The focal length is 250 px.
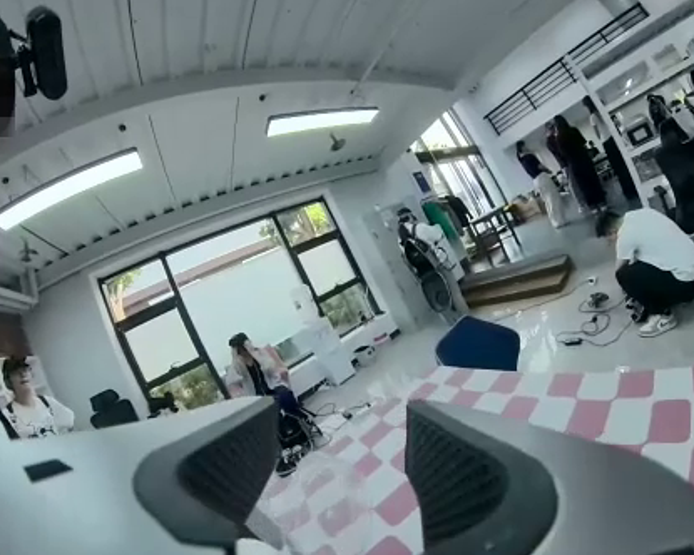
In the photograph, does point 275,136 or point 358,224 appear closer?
point 275,136

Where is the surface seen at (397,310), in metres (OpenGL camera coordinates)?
(0.742, -0.482, -3.674)

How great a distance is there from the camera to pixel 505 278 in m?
2.91

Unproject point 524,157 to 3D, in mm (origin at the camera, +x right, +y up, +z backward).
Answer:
(2894, 1947, -3417)

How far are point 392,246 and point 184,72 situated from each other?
302.6cm

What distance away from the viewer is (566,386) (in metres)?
0.38

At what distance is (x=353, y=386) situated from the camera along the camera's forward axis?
2824mm

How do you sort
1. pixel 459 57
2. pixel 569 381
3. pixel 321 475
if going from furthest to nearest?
1. pixel 459 57
2. pixel 321 475
3. pixel 569 381

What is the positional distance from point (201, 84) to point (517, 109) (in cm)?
757.5

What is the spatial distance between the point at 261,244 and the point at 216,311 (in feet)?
3.79

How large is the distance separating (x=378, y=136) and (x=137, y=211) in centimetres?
342.4

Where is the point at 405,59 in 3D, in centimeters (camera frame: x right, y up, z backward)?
(61.9, 227.1, -211.6)

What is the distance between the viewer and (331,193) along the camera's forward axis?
3.90 metres

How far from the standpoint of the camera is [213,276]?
10.556 feet

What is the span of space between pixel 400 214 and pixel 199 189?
8.019 ft

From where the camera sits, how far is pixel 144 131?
1.50m

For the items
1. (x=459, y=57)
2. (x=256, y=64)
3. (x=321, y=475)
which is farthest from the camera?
(x=459, y=57)

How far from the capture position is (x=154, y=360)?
267.5 centimetres

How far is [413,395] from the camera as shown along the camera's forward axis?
0.66m

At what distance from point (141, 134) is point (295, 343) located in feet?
9.99

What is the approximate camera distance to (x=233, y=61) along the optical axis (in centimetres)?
138.8

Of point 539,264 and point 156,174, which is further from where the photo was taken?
point 539,264

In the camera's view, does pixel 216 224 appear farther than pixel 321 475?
Yes
